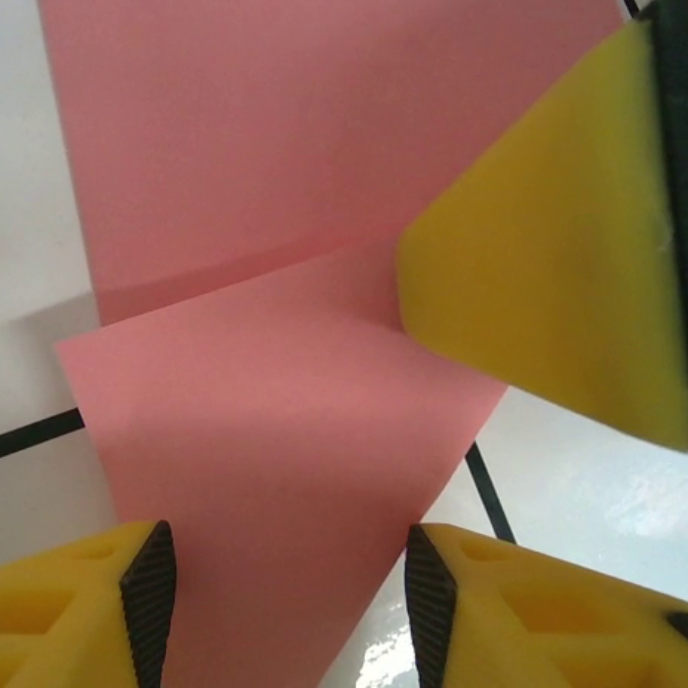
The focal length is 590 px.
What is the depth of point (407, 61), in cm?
14.3
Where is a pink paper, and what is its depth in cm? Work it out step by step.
Location: (266, 414)
Edges: (253, 280), (359, 615)
Span in the image = √((359 - 253)² + (615 - 280)²) = 351 px
True span ≈ 6.7 cm
Distance from the camera = focal length · true span / span in the image = 590 · 6.7 / 351 = 11.3 cm
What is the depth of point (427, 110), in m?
0.14
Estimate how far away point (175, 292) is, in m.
0.12
